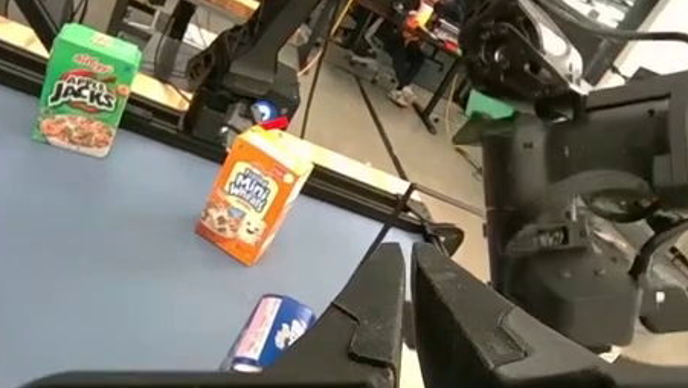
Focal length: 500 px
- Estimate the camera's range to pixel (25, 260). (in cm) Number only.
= 40.5
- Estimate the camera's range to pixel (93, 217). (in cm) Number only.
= 48.2
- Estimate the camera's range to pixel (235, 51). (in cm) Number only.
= 58.4
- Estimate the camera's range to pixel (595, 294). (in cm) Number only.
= 25.0
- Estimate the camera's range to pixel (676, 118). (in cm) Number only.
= 24.1
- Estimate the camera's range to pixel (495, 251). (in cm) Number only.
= 31.1
